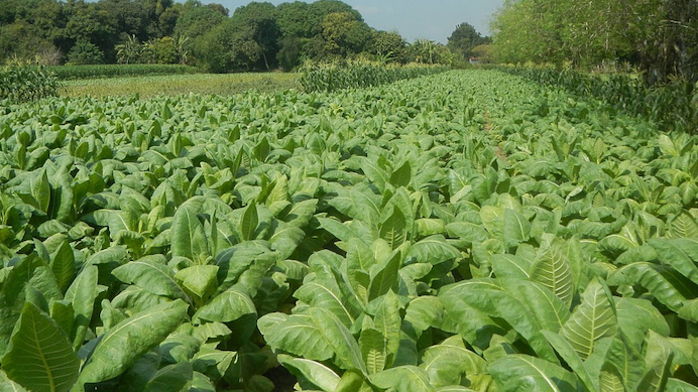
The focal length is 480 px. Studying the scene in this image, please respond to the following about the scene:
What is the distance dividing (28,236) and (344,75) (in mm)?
22451

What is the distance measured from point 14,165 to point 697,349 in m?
5.51

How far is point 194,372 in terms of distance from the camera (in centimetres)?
184

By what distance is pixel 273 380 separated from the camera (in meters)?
2.68

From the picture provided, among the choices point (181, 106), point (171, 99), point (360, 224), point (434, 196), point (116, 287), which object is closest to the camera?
point (116, 287)

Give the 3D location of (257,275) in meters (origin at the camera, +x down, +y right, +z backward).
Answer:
(0.38, -0.44, -2.32)

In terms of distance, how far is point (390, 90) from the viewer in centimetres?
1629

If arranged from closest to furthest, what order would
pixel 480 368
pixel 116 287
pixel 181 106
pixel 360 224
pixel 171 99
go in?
pixel 480 368 → pixel 116 287 → pixel 360 224 → pixel 181 106 → pixel 171 99

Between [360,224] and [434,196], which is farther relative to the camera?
[434,196]

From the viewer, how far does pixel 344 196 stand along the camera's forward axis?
337 cm

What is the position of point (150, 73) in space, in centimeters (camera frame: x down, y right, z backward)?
(-1771, -2851, -6929)

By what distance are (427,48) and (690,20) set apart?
208 feet

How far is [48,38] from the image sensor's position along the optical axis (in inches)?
2871

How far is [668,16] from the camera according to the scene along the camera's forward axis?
50.3 ft

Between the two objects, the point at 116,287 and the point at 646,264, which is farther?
the point at 116,287

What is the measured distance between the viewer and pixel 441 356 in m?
1.84

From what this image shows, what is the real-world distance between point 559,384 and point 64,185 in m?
3.45

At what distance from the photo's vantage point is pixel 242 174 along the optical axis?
15.7 ft

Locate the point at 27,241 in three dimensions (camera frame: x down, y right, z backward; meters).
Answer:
(0.28, -1.97, -2.95)

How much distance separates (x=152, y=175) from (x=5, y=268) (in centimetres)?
218

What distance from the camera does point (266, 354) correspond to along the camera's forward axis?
2540 mm

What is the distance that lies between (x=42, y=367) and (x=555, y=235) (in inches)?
85.0

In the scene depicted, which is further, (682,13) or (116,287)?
(682,13)
